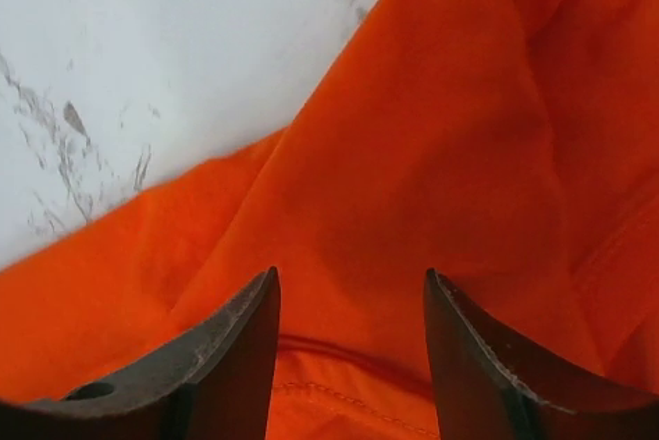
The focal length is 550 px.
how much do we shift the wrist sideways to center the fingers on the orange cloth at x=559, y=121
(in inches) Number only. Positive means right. +2.2
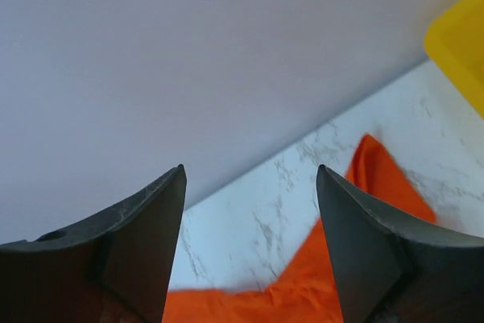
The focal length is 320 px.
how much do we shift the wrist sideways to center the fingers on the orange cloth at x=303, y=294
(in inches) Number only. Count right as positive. +1.9
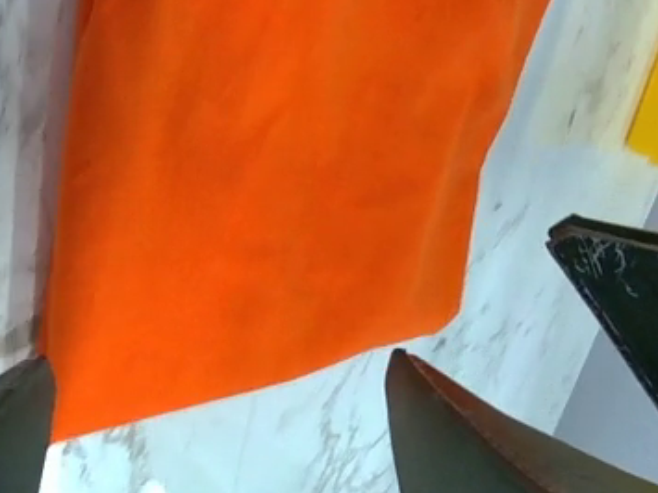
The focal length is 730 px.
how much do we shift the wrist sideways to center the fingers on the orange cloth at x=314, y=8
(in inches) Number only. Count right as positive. +1.0
